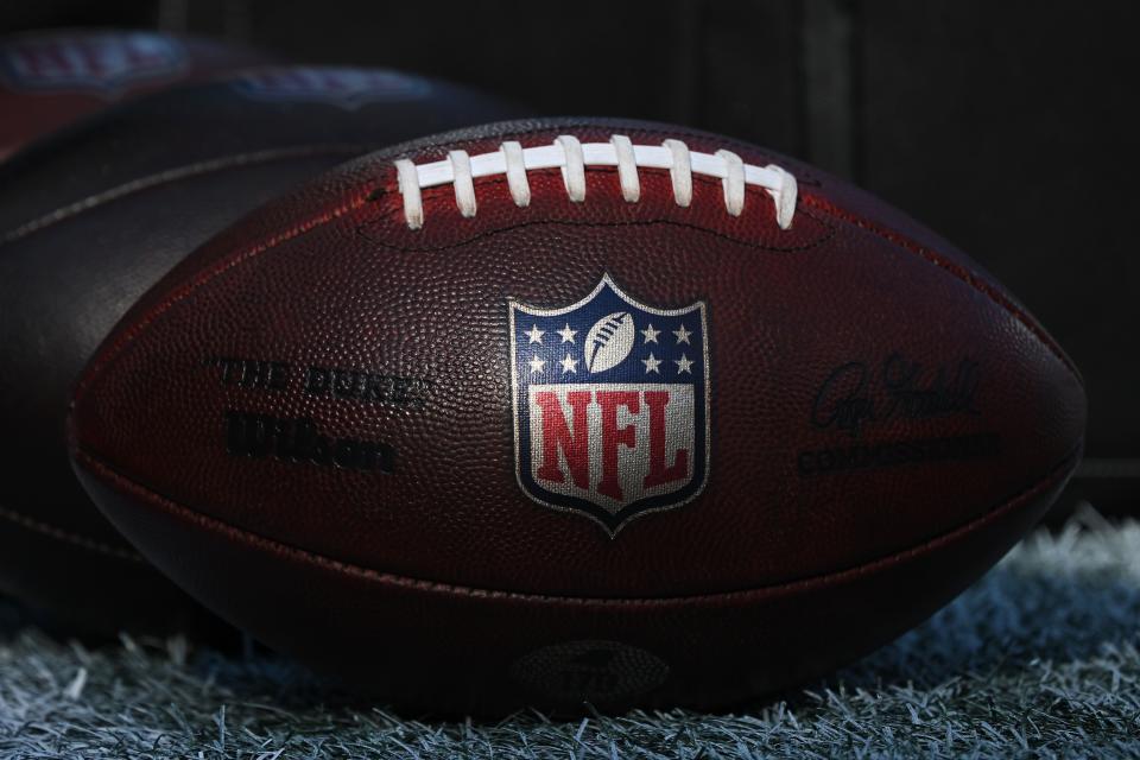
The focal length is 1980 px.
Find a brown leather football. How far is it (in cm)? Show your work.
Location: (576, 418)
Edge pixels: (70, 425), (1082, 418)
Span in the image = sqrt((1082 - 70)^2 + (425 - 418)^2) = 1012 px
Actual span ≈ 27.6 cm
Depth = focal length * actual span / span in the image = 1980 * 27.6 / 1012 = 54.0 cm
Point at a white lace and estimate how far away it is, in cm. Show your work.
Location: (595, 156)
Edge pixels: (396, 170), (795, 181)
Span in the image = sqrt((795 - 396)^2 + (181 - 170)^2) = 399 px
Actual span ≈ 11.2 cm
Depth = focal length * actual span / span in the image = 1980 * 11.2 / 399 = 55.6 cm
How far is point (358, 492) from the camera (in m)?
0.529
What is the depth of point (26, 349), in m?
0.619
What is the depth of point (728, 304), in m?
0.535
